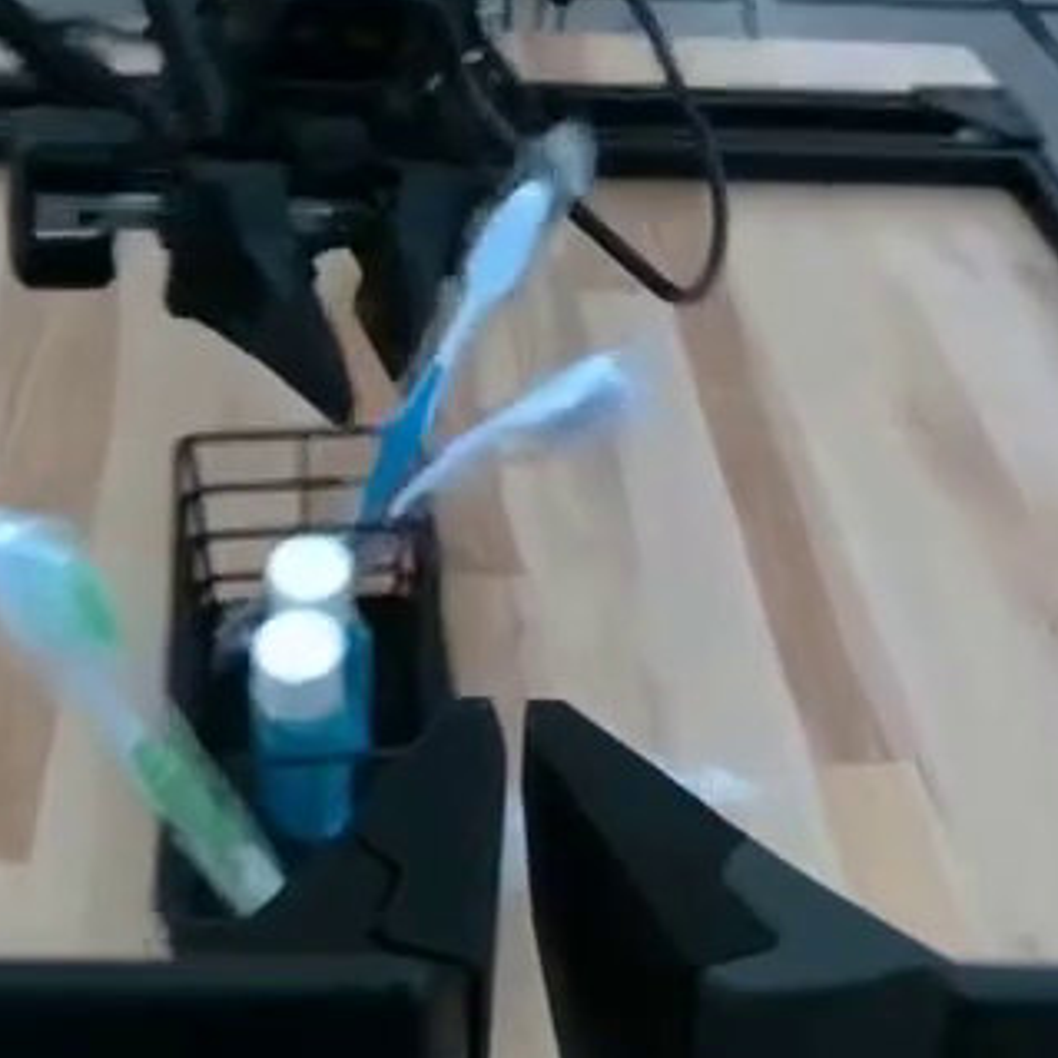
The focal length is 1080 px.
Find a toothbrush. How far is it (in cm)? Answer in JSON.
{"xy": [575, 406], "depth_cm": 27.4}
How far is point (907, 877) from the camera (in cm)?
35.2
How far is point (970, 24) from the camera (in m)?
2.904
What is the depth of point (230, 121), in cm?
31.9
